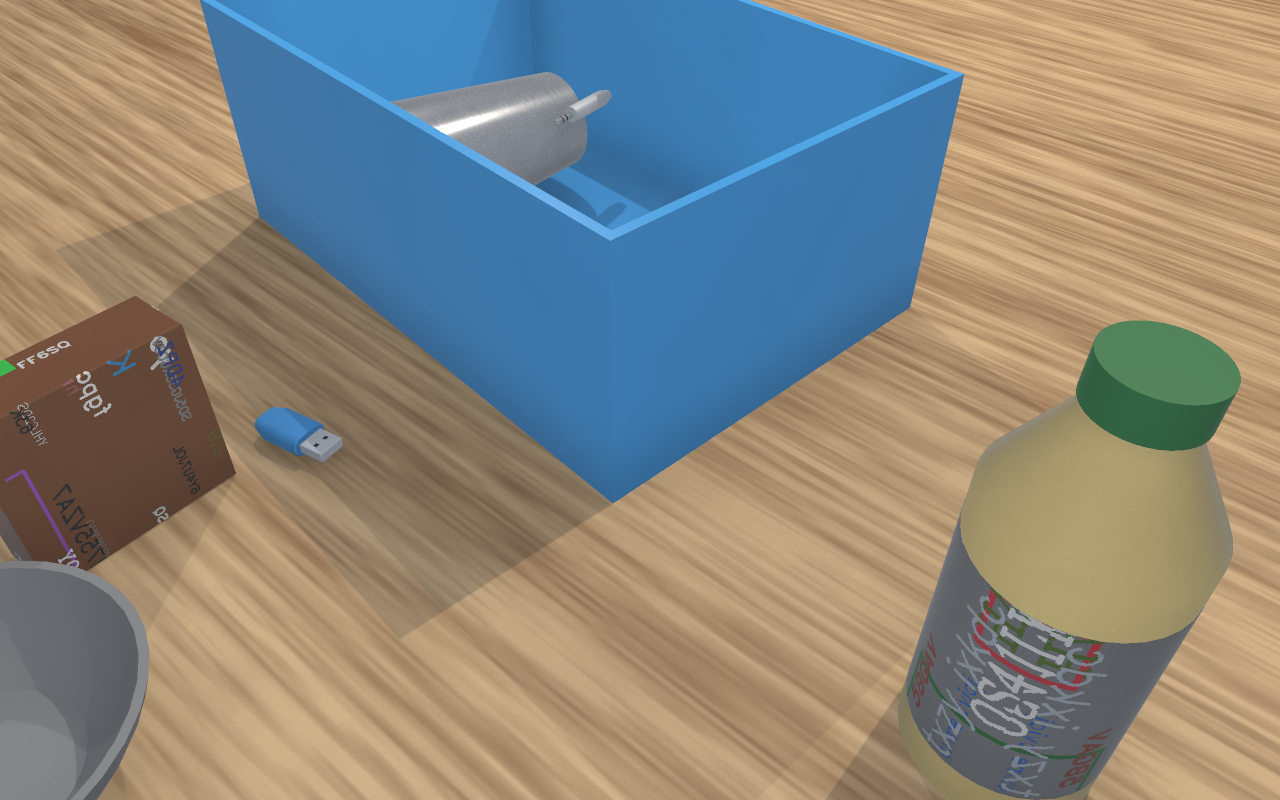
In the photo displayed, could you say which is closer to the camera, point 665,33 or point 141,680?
point 141,680

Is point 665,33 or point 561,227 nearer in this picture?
point 561,227

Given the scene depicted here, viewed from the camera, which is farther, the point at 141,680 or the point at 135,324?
the point at 135,324

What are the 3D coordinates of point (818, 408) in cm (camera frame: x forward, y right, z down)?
(43.0, 7.9, 0.4)

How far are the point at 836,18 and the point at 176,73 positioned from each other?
1.680 ft

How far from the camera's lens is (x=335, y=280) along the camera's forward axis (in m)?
0.502

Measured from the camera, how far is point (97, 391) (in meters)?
0.330

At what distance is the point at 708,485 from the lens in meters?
0.393

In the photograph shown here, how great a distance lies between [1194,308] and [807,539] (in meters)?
0.266

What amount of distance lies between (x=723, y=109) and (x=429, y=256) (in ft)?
0.643

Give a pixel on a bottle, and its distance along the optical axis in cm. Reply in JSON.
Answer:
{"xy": [1073, 573], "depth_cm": 22.3}

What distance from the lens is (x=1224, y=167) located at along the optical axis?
0.608 meters

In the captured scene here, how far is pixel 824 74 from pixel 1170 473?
0.299m

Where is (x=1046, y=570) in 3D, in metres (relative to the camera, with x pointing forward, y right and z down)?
(0.226, 0.094, 0.040)

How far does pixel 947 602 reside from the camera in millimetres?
265

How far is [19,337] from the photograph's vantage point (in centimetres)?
46.3

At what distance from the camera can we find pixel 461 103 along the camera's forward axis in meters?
0.496

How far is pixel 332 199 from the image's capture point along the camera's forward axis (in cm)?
46.0
